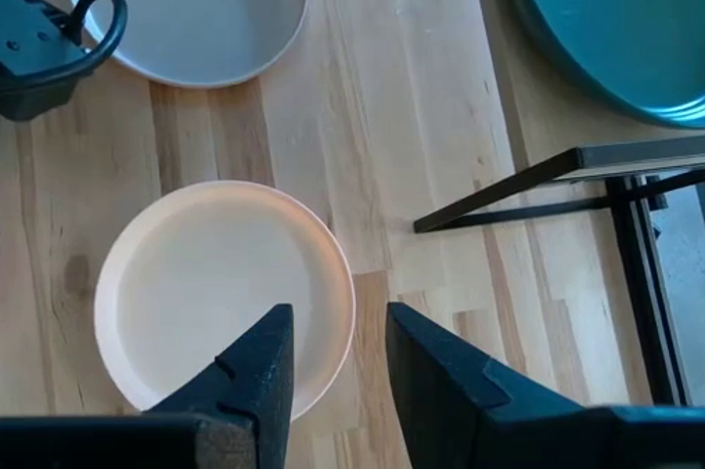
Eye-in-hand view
left/right + up/down from the tool axis to the teal plate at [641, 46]
Roughly is fine. Just 7 inches right and 3 inches up.
The teal plate: still ahead of the fingertips after they advance 3 inches in the direction they face? (yes/no) Yes
